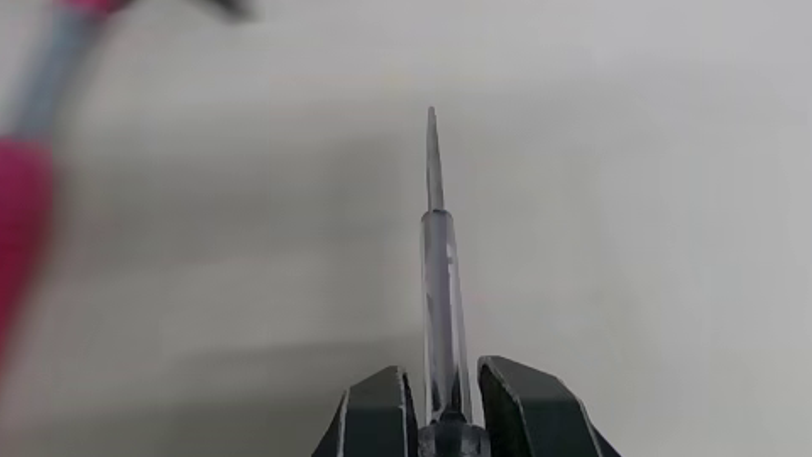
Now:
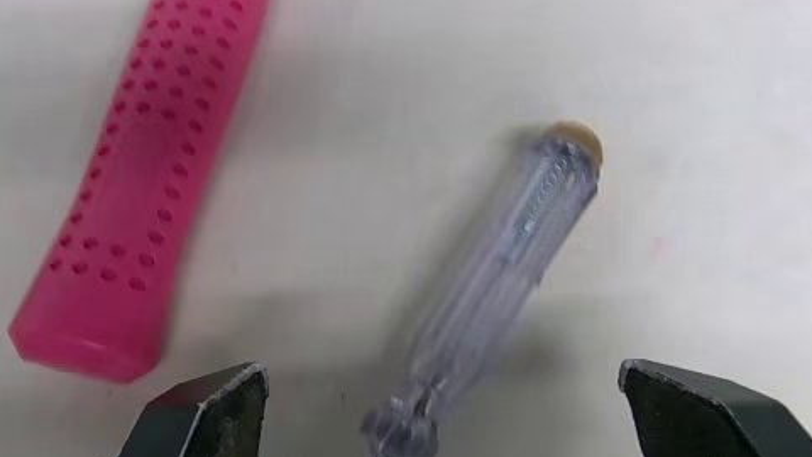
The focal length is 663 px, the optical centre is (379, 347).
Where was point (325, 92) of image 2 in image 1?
[89, 328]
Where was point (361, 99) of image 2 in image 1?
[126, 334]
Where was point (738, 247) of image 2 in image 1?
out of view
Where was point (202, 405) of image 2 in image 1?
on the gripper
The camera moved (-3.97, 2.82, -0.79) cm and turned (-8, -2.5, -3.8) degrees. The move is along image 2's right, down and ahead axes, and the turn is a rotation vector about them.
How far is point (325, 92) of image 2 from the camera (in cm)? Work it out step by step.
Match in image 1: (89, 328)
Lens distortion: small
With the camera's turn undone = (89, 328) rotated by (8, 2.5, 3.8) degrees = (124, 217)
Parallax in x = 124 − 325 = -201 px
Pixels from centre = 124 − 379 = -255 px
Depth = (focal length × move right − pixels from centre × move ahead) ÷ parallax = (663 × (-3.97) − (-255) × (-0.79)) ÷ (-201) = (-2632.11 − 201.45) ÷ (-201) = -2833.56 ÷ (-201) = 14.1 cm
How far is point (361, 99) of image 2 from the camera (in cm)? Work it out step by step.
Match in image 1: (126, 334)
Lens distortion: small
With the camera's turn undone = (126, 334) rotated by (8, 2.5, 3.8) degrees = (160, 226)
Parallax in x = 160 − 361 = -201 px
Pixels from centre = 160 − 379 = -219 px
Depth = (focal length × move right − pixels from centre × move ahead) ÷ parallax = (663 × (-3.97) − (-219) × (-0.79)) ÷ (-201) = (-2632.11 − 173.01) ÷ (-201) = -2805.12 ÷ (-201) = 14.0 cm
